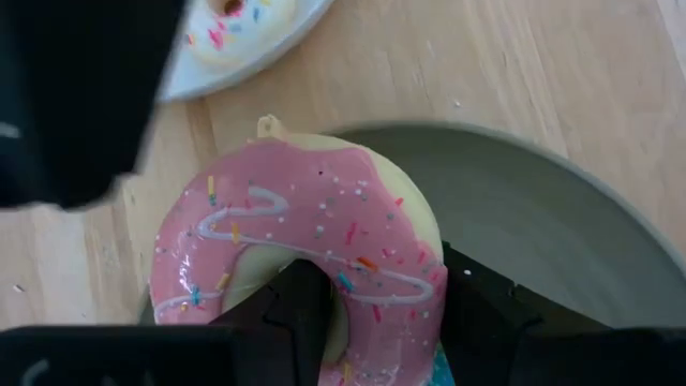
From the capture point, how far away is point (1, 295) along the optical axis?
160 millimetres

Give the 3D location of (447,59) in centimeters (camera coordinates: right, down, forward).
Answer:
(4.2, -5.6, 14.2)

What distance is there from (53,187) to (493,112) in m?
0.138

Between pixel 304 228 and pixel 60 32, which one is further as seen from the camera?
pixel 304 228

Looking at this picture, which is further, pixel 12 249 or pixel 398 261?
pixel 12 249

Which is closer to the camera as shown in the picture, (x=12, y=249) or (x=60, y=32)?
(x=60, y=32)

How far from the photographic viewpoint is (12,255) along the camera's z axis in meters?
0.161

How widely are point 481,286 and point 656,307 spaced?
0.329 feet

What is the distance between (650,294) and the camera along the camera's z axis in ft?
0.405

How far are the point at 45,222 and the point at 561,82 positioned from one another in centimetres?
23.3

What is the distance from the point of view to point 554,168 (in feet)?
0.433

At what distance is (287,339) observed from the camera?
0.055 m

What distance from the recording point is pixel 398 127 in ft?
0.465

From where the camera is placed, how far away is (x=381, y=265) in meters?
0.076

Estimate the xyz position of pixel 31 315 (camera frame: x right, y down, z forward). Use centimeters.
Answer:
(-14.3, 5.5, 15.7)

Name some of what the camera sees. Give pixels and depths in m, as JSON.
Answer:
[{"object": "pink donut", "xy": [343, 220], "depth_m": 0.076}]

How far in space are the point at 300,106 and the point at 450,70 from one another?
6.4cm

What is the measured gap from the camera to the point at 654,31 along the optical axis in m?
0.132
